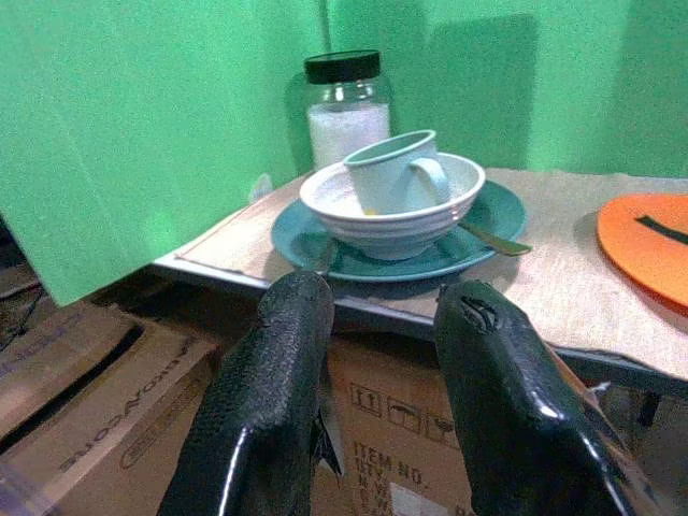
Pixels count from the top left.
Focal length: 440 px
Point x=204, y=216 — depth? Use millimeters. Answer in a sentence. Point x=204, y=216 is at a depth of 506 mm.
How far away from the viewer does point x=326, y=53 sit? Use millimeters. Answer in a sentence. The camera depth at point x=326, y=53 is 619 mm.
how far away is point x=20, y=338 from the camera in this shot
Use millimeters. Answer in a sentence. Point x=20, y=338 sits 672 mm from the camera.
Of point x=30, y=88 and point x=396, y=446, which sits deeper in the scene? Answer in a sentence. Between point x=30, y=88 and point x=396, y=446, the one lying at greater depth is point x=396, y=446.
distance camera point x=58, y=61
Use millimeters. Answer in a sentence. Looking through the camera, point x=58, y=61 is about 365 mm away.
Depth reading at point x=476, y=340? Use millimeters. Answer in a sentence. The camera sees point x=476, y=340 at a depth of 74 mm.
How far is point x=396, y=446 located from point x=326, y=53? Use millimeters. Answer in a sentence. Point x=326, y=53 lies at a distance from point x=396, y=446 of about 580 mm.
